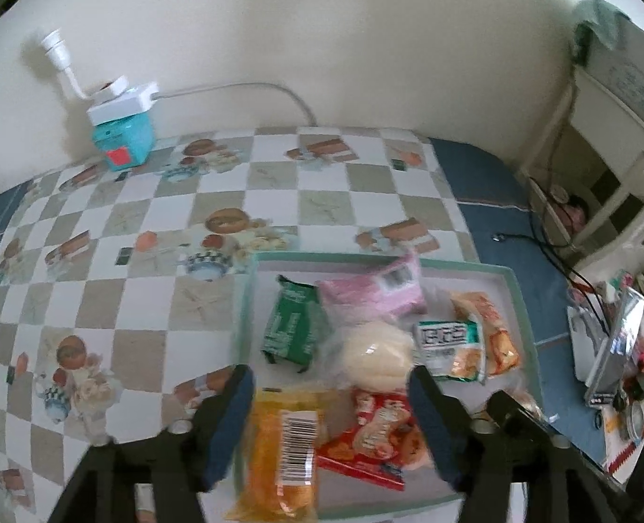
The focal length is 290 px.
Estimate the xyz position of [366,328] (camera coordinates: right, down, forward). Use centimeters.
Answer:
(3.3, 5.0, 21.1)

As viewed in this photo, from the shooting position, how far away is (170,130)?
414 mm

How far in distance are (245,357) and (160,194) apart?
0.853 ft

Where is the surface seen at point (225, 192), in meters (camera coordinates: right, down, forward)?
(-0.123, -0.091, 0.353)

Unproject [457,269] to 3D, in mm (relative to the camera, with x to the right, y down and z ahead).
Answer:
(150, 6, 296)

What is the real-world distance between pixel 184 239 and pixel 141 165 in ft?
0.661

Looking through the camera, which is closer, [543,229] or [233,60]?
[233,60]

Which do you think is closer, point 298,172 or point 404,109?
point 298,172

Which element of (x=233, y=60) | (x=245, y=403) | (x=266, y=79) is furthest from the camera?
(x=266, y=79)

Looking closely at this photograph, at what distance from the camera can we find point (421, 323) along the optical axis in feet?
0.795

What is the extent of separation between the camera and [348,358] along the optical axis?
7.74 inches

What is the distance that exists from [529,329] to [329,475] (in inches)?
9.95

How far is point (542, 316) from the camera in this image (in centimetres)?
29.6

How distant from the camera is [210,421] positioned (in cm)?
7.3

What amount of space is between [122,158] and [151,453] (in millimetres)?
458

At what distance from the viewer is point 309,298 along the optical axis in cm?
25.1

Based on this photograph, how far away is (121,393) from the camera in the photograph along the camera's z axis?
0.679ft

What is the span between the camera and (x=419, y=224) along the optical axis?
0.349 m

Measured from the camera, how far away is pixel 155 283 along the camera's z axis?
0.275m

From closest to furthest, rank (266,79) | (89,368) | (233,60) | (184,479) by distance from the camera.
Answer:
(184,479) → (89,368) → (233,60) → (266,79)

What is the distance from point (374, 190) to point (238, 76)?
0.272 m

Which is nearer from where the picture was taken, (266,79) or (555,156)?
(266,79)

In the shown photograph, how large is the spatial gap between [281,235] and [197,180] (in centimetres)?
15.8
